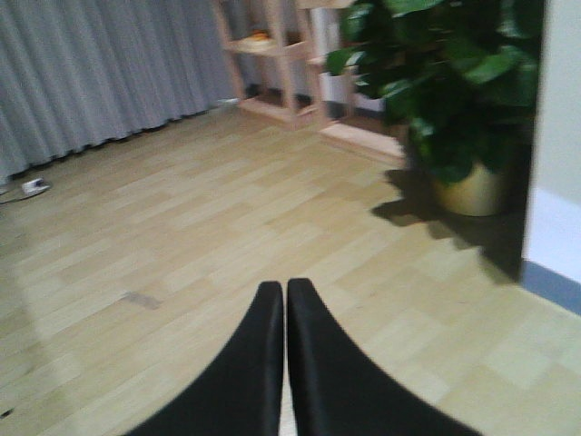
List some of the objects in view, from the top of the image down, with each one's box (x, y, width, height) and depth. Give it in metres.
gray curtain: [0, 0, 232, 183]; 2.840 m
green potted plant: [327, 0, 217, 215]; 1.198 m
wooden shelf: [320, 117, 86, 49]; 2.512 m
white power strip: [21, 178, 30, 19]; 2.625 m

